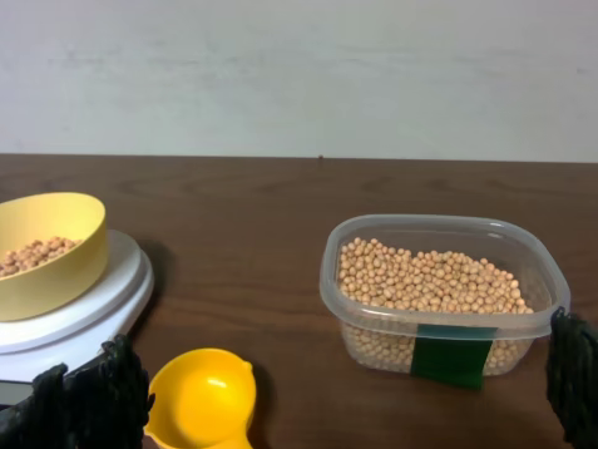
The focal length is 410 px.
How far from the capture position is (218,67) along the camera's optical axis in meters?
0.56

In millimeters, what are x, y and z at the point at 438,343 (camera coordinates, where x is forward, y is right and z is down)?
(238, 84, 71)

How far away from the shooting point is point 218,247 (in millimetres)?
433

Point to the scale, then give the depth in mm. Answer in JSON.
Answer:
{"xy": [41, 317], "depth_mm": 303}

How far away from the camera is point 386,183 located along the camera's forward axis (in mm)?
539

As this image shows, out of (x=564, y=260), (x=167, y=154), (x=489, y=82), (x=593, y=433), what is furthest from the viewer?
(x=167, y=154)

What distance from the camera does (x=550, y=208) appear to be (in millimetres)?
465

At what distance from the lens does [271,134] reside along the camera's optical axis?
60.1 centimetres

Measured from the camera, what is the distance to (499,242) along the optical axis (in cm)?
30.3

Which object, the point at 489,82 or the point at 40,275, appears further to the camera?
the point at 489,82

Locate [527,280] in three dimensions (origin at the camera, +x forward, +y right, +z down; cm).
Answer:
(28.1, 16.5, 4.0)

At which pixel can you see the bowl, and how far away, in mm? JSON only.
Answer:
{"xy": [21, 253], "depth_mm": 349}

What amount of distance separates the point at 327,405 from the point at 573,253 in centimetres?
30.0

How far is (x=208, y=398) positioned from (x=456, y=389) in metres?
0.17

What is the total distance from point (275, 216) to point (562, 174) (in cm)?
40.2

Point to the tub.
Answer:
(443, 306)

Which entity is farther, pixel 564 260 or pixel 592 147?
pixel 592 147

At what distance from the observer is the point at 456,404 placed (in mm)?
262

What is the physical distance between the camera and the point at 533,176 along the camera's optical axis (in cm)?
53.6
